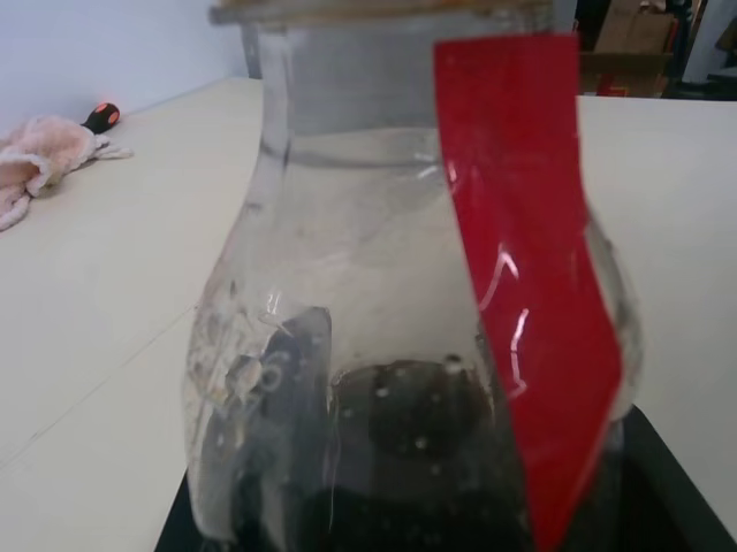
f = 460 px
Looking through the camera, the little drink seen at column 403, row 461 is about 67 millimetres away.
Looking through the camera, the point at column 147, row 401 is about 216 millimetres away.
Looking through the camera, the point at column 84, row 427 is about 207 millimetres away.
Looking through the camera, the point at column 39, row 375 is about 236 millimetres away.
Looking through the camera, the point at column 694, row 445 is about 180 millimetres away.
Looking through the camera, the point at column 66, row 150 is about 506 millimetres away.
